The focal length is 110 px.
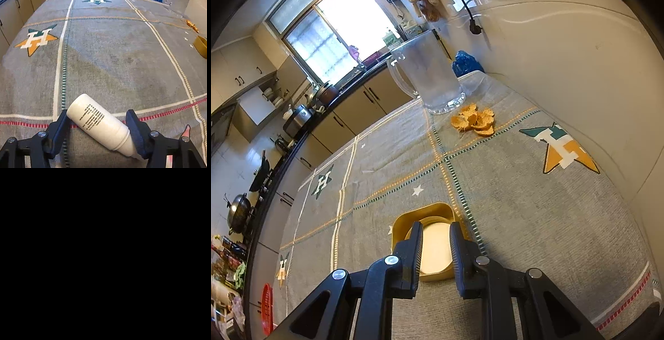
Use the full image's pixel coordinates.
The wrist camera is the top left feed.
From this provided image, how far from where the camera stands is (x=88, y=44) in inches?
7.34

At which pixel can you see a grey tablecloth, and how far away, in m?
(108,56), 0.175 m

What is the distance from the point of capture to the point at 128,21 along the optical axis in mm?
245

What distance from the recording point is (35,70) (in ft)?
0.491

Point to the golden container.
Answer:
(202, 47)

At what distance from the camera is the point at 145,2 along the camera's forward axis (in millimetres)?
371

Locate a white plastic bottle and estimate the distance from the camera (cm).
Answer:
(99, 123), 9.6 cm

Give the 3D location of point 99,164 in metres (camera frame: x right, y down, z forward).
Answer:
(-0.003, 0.086, 0.097)

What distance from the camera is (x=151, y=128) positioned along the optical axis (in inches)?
4.79

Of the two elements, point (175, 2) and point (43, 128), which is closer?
point (43, 128)

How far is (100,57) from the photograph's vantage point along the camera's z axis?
0.172 metres

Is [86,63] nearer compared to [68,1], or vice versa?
[86,63]

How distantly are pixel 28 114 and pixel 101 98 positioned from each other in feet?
0.318

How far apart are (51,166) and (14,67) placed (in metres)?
0.166

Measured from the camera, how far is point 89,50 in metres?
0.178

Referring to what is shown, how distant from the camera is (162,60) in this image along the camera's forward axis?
0.600 feet

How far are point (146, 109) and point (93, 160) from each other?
8.9cm

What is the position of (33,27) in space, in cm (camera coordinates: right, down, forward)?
(-17.4, -14.2, 21.4)

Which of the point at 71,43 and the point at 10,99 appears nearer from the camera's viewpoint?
the point at 10,99

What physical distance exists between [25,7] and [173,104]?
1586 mm
